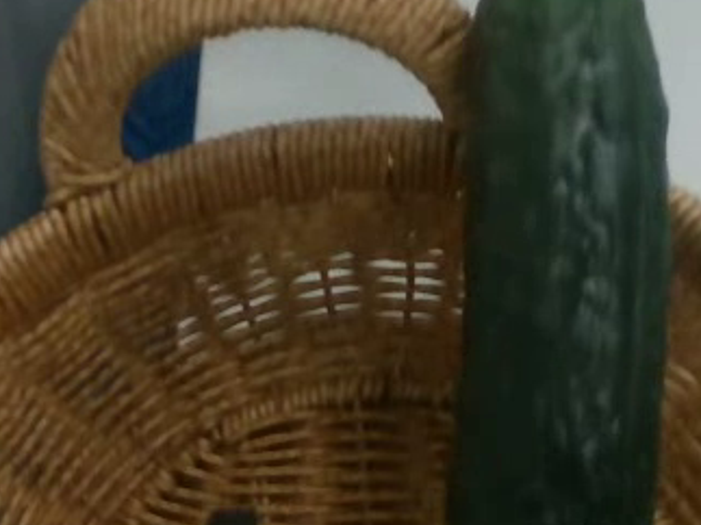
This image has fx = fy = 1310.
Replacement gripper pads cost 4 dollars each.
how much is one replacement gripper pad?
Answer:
4 dollars
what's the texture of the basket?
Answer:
woven wicker
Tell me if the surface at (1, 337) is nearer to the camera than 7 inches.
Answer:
no
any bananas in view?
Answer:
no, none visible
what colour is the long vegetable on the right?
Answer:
It's dark green.
